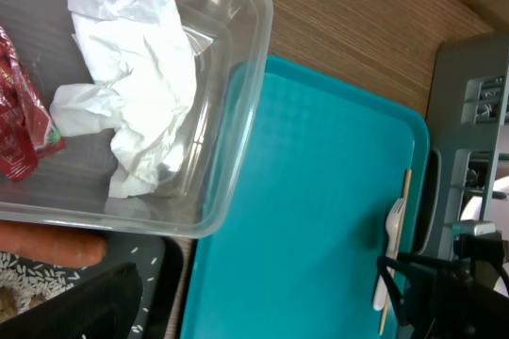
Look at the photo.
* **the red wrapper depth estimate:** 21cm.
* **left or right the red wrapper:** Left.
